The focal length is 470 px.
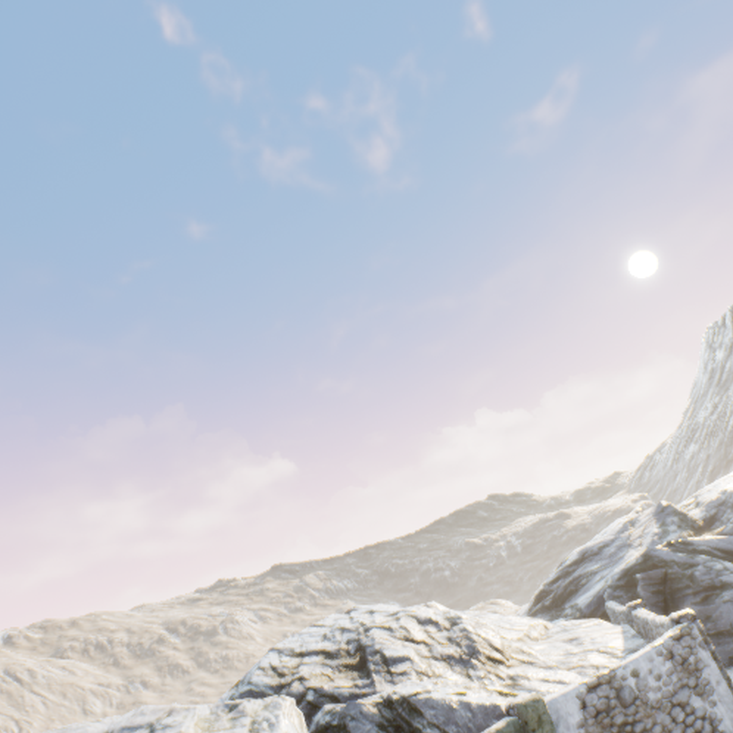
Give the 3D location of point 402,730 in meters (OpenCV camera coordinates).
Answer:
(0.99, 9.08, 12.11)

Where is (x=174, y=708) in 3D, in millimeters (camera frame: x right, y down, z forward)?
(-5277, 9588, 14117)

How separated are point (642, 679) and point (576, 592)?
783 inches

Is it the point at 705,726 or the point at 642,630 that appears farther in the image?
the point at 642,630

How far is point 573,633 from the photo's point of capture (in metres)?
20.4

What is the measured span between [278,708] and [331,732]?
1572 millimetres

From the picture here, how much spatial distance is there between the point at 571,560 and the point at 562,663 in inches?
636

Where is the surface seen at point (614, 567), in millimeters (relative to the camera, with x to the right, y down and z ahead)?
(14582, 11684, 26815)

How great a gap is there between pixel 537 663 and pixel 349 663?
22.8 ft

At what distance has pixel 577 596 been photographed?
28.1 meters

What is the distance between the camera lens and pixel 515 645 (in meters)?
19.1

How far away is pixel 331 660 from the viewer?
18.6 m

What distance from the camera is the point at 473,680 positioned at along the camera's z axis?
16.2 metres

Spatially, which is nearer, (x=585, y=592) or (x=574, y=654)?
(x=574, y=654)

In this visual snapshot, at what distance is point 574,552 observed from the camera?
107 ft

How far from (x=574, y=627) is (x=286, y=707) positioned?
615 inches

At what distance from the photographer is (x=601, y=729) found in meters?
10.4

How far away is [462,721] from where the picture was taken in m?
11.8

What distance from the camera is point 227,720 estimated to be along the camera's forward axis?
42.4 feet

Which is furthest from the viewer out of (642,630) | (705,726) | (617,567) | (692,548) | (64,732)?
(617,567)

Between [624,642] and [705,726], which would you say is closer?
[705,726]

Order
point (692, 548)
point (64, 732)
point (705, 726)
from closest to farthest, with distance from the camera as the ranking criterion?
point (705, 726) → point (64, 732) → point (692, 548)

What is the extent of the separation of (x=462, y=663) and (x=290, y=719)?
7.08 meters
